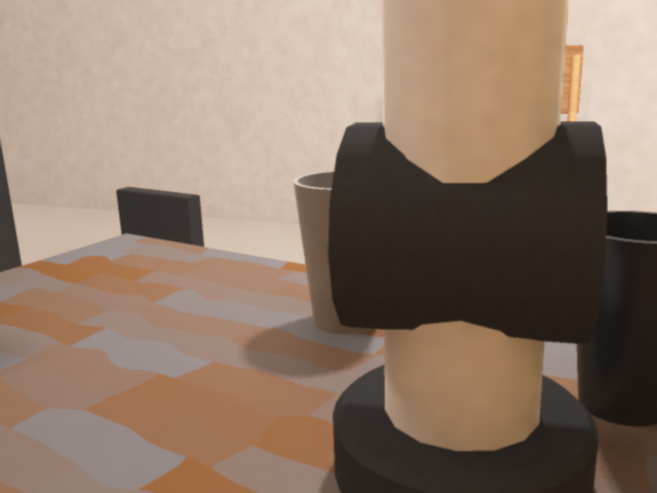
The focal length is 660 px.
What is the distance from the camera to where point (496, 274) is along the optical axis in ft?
0.792

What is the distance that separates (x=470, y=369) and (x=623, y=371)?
0.124m

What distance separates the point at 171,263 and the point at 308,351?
0.252 meters

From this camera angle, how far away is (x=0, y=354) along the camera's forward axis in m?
0.463

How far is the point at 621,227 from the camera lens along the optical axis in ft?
1.232

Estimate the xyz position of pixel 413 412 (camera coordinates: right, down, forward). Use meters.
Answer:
(0.036, 0.071, 0.284)

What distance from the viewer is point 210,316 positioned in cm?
51.8

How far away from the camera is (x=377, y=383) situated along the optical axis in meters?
0.335

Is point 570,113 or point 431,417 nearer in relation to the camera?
point 431,417

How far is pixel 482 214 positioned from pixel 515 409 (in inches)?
3.56

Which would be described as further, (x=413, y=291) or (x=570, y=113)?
(x=570, y=113)

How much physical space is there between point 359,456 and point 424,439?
2.9 centimetres

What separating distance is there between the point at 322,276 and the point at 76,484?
0.689 feet

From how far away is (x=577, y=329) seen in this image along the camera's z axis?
25.0 centimetres

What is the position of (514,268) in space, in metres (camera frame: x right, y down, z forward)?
(0.067, 0.008, 0.238)

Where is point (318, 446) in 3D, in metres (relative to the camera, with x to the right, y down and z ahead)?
(-0.005, 0.104, 0.344)

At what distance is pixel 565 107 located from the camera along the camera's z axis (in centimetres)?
218.3

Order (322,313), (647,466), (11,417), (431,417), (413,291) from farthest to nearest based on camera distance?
(322,313) > (11,417) > (647,466) > (431,417) > (413,291)

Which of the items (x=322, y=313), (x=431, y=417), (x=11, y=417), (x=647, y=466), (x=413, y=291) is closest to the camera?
(x=413, y=291)

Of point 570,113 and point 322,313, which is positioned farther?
point 570,113

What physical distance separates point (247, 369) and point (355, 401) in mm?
130

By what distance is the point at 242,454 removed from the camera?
0.339 metres

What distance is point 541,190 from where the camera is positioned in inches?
9.32
